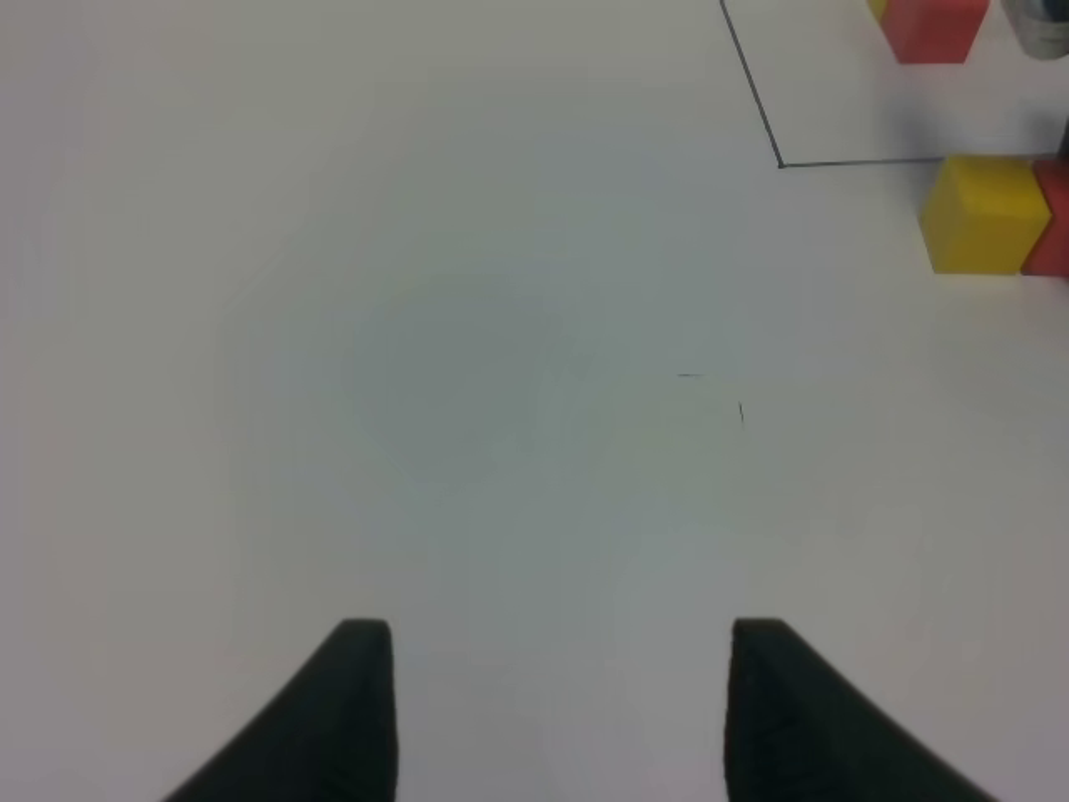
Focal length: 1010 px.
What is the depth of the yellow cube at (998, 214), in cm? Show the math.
Real size ~ 4.8 cm
Edges: (922, 214), (1049, 214)
Apparent size = 1049 - 922 = 127 px
Depth = focal length * real size / apparent size = 1010 * 4.8 / 127 = 38.2 cm
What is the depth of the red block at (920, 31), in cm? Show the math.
Real size ~ 4.5 cm
Edges: (884, 31), (977, 31)
Apparent size = 977 - 884 = 93 px
Depth = focal length * real size / apparent size = 1010 * 4.5 / 93 = 48.9 cm
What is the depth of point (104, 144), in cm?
45.2
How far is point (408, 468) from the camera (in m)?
0.34
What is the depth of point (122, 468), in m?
0.34
